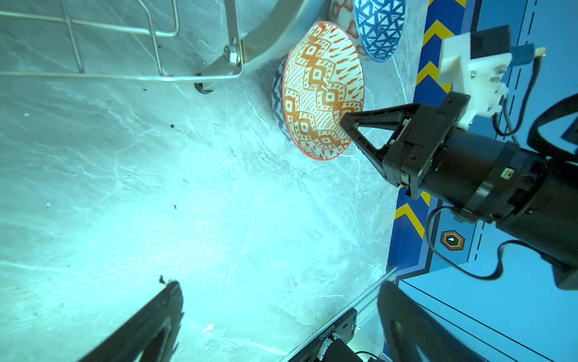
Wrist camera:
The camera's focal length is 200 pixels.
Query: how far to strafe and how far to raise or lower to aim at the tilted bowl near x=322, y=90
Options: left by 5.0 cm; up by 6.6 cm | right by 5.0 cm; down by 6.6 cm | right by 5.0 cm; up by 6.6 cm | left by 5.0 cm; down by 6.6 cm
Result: right by 5.0 cm; up by 6.6 cm
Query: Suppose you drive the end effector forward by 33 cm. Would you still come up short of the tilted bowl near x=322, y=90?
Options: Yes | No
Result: No
